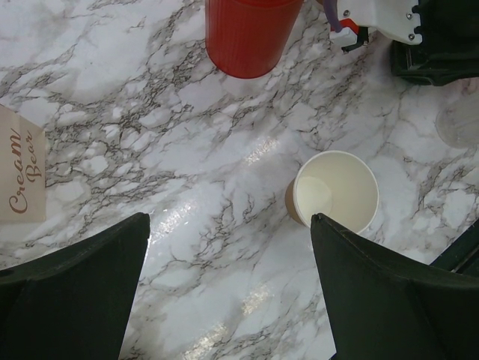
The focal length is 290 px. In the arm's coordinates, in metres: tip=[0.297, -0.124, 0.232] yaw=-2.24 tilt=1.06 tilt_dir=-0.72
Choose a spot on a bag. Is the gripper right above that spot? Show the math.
Bag: pixel (22, 139)
Spot straight below the gripper: (219, 231)
Offset right in the image ≈ -0.214 m
Offset up in the image ≈ 0.095 m
Image right, in the arm's axes = (cos(yaw), sin(yaw)) = (cos(-2.24), sin(-2.24)) = (-0.620, -0.784)
Image up, in the arm's axes = (-sin(yaw), cos(yaw)) = (0.784, -0.620)
Move = offset right * image right + offset up * image up = -0.214 * (-0.620, -0.784) + 0.095 * (0.784, -0.620) = (0.207, 0.109) m
Goal = tip + move = (0.297, -0.124) + (0.207, 0.109) = (0.504, -0.015) m
Distance to move = sqrt(0.207^2 + 0.109^2) = 0.234 m
Lined up (within 0.02 m)? 0.234 >= 0.02, so no
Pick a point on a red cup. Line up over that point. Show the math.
Red cup: pixel (248, 31)
Spot straight below the gripper: (219, 231)
Offset right in the image ≈ 0.024 m
Offset up in the image ≈ 0.196 m
Image right, in the arm's axes = (cos(yaw), sin(yaw)) = (cos(-2.24), sin(-2.24)) = (-0.620, -0.784)
Image up, in the arm's axes = (-sin(yaw), cos(yaw)) = (0.784, -0.620)
Move = offset right * image right + offset up * image up = 0.024 * (-0.620, -0.784) + 0.196 * (0.784, -0.620) = (0.139, -0.140) m
Goal = tip + move = (0.297, -0.124) + (0.139, -0.140) = (0.436, -0.264) m
Distance to move = sqrt(0.139^2 + (-0.140)^2) = 0.197 m
Lined up before the move (within 0.02 m)? 0.197 >= 0.02, so no
